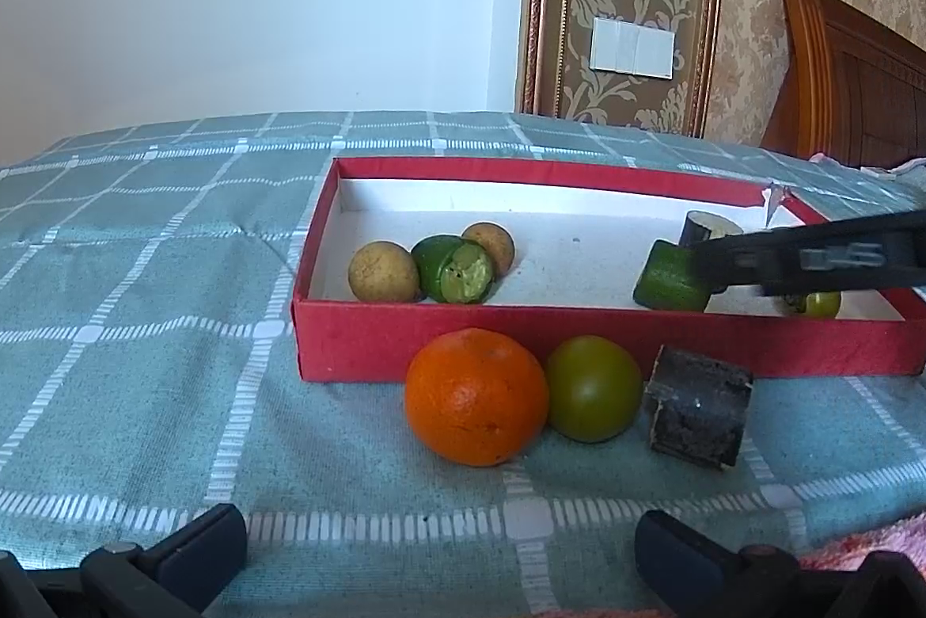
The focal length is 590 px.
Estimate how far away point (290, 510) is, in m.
0.16
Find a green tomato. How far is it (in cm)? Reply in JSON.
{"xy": [596, 379], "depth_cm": 17.8}
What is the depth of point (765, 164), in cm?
59.4
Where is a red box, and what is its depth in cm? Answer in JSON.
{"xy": [582, 225], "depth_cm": 34.8}
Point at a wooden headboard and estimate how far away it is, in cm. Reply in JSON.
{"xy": [863, 96], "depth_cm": 99.2}
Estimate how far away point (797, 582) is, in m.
0.08
